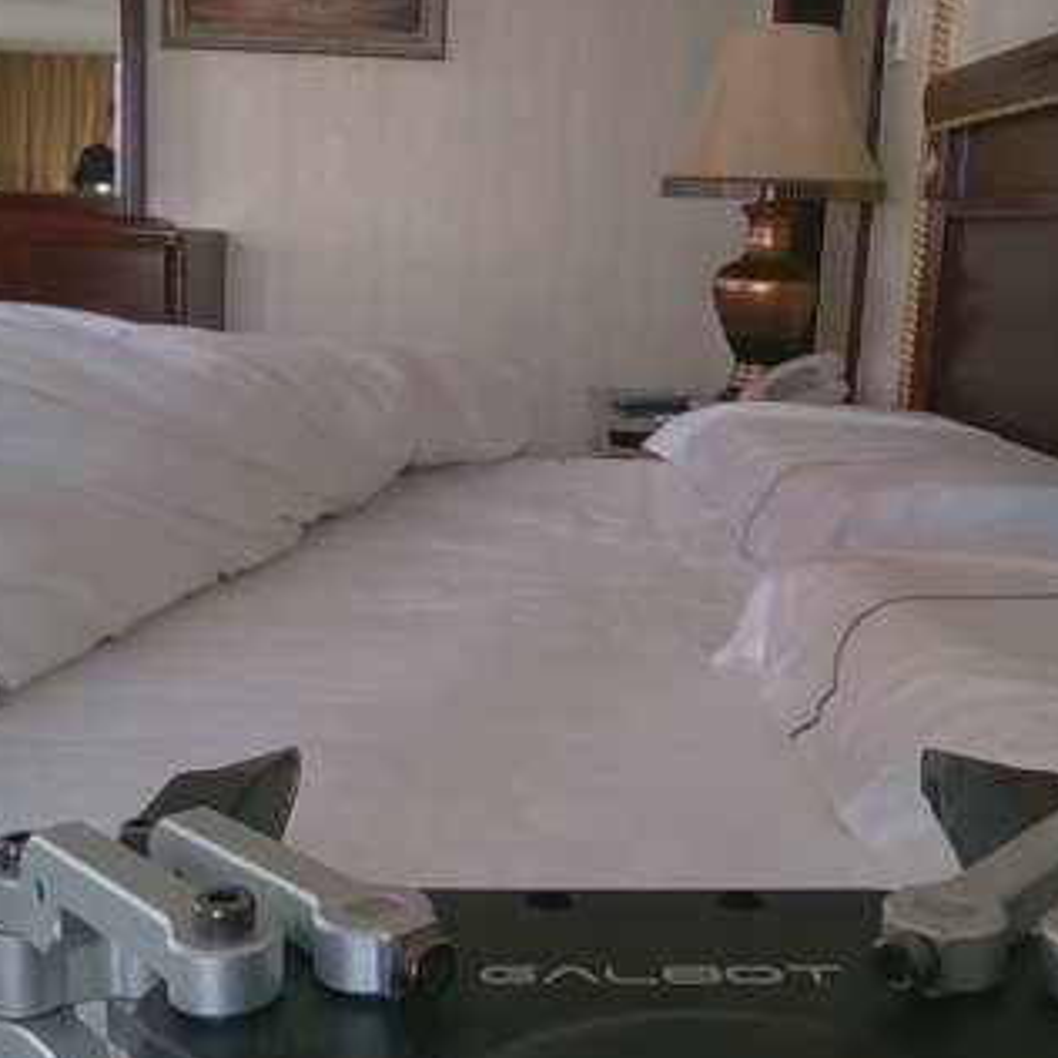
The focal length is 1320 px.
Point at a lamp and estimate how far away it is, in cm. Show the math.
Location: (778, 145)
Endpoints: (727, 37), (814, 318)
Span in pixels = √((814 - 727)² + (318 - 37)²) = 294 px
Physical span ≈ 57.4 cm
Depth = focal length × physical span / span in pixels = 1320 × 57.4 / 294 = 257.7 cm
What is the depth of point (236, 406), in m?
1.170
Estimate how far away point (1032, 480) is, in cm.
136.0
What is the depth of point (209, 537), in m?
1.145
